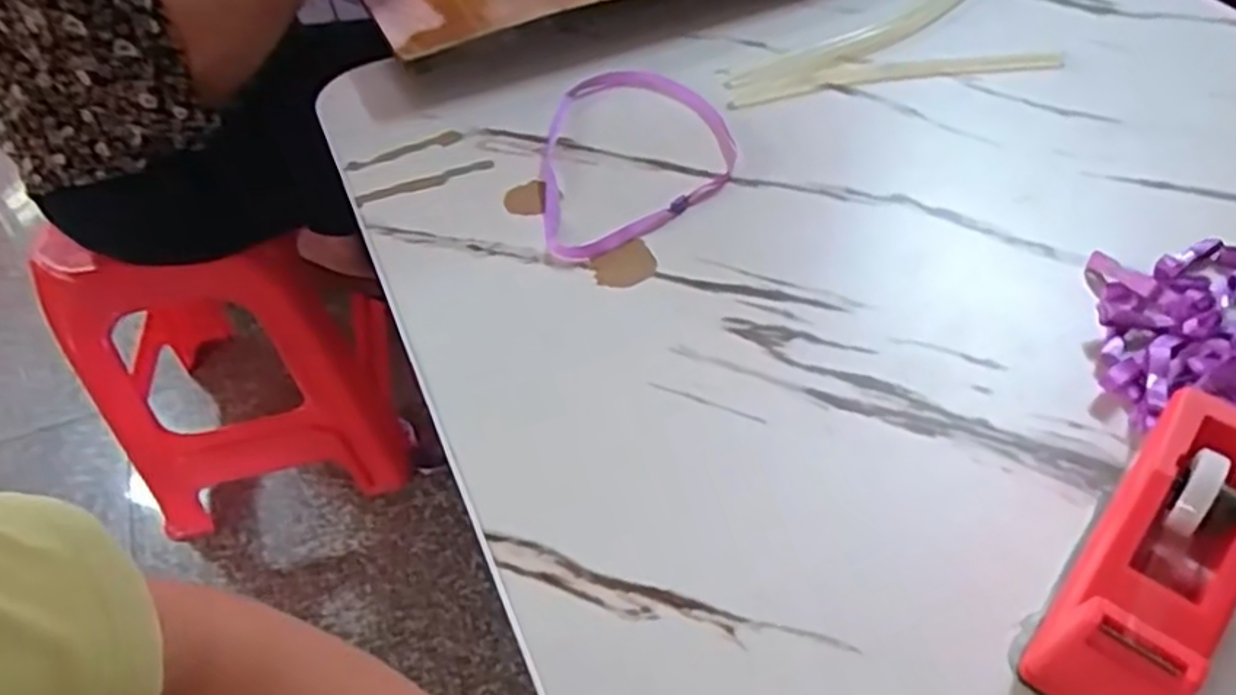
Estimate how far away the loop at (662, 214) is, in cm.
62.2
